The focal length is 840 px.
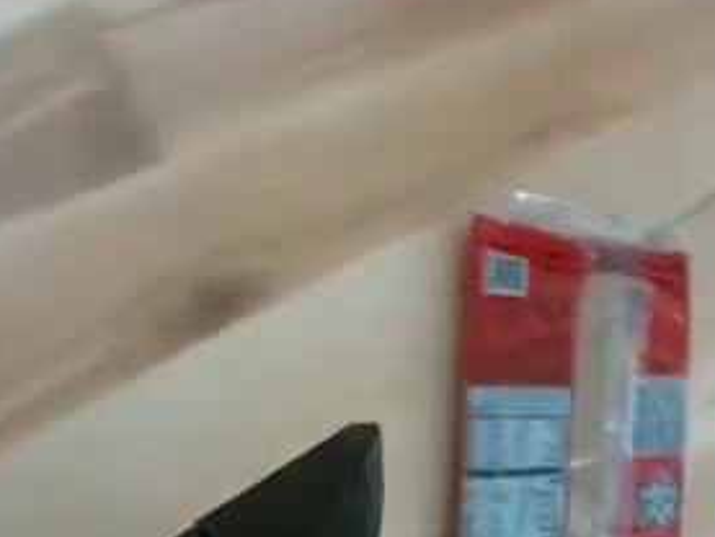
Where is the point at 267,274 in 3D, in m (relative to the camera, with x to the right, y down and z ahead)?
(-0.024, 0.002, 0.241)

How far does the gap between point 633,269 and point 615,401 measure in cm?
5.1

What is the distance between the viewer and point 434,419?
272 millimetres

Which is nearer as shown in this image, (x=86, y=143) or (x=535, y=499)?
(x=86, y=143)

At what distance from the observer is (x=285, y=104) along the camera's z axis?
24.6 cm

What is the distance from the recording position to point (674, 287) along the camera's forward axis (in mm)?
322

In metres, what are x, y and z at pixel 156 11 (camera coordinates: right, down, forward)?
(-0.050, -0.065, 0.226)

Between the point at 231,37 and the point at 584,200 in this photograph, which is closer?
the point at 231,37

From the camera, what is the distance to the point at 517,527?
0.275 meters

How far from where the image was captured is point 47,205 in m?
0.209

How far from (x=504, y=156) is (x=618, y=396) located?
0.322 feet

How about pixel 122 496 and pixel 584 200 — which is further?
pixel 584 200

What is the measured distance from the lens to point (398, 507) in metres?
0.262

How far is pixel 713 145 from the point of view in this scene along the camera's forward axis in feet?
1.197

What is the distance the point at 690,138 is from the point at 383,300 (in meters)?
0.181

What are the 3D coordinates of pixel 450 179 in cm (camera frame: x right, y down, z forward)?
(3.2, -3.0, 28.1)

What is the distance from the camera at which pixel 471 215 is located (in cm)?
28.5

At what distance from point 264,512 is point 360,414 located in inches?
7.06

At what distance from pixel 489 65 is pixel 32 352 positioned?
6.89 inches

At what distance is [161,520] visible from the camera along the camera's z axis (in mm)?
220

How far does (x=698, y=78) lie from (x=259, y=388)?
0.248m
